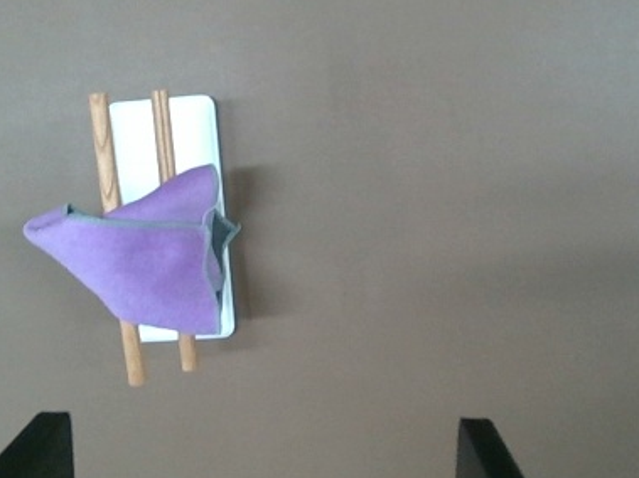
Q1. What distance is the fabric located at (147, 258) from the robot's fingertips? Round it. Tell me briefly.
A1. From the fingertips, the distance to the fabric located at (147, 258) comes to 0.38 metres.

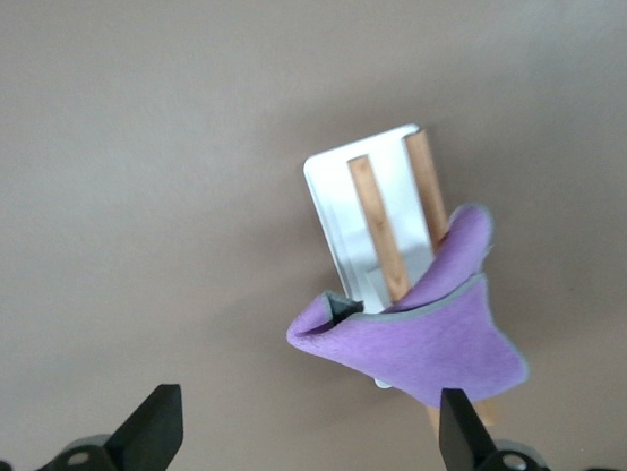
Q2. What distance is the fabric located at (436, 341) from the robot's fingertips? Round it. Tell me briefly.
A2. From the fingertips, the distance to the fabric located at (436, 341) comes to 0.14 metres.

